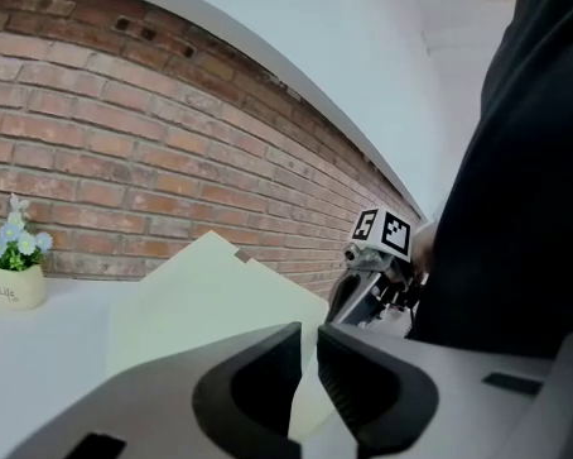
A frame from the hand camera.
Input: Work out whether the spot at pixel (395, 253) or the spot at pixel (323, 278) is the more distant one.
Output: It would be the spot at pixel (323, 278).
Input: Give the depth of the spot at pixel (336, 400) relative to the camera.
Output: Approximately 0.082 m.
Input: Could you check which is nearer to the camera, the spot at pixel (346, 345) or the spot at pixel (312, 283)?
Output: The spot at pixel (346, 345).
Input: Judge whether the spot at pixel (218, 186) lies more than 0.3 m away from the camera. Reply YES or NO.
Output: YES
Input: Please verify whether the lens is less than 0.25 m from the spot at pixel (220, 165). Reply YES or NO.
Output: NO
